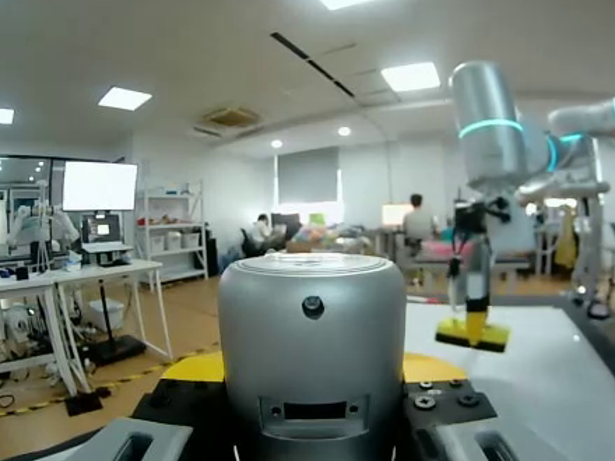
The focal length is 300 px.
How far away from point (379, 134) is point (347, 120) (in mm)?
932

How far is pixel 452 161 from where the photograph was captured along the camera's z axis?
461.7 centimetres

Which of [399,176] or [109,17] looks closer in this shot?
[109,17]

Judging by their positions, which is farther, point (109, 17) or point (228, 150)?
point (228, 150)

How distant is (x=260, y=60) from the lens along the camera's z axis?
2670mm

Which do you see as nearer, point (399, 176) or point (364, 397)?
point (364, 397)

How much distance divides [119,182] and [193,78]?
1669 millimetres

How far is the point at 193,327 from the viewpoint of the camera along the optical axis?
2.65 meters

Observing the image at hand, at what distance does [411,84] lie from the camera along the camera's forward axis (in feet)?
10.19

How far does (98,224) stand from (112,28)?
5.411 feet

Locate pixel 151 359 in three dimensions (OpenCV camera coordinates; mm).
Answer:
(-1190, 979, 1872)

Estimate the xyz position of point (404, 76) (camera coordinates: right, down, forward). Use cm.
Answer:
(108.5, -175.2, 289.9)

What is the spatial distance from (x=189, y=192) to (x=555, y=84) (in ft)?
19.54

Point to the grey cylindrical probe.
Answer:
(310, 316)

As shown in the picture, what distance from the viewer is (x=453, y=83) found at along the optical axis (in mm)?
369

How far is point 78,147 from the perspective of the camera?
13.732 feet

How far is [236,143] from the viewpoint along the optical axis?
5275 millimetres

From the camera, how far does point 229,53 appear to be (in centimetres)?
246.7
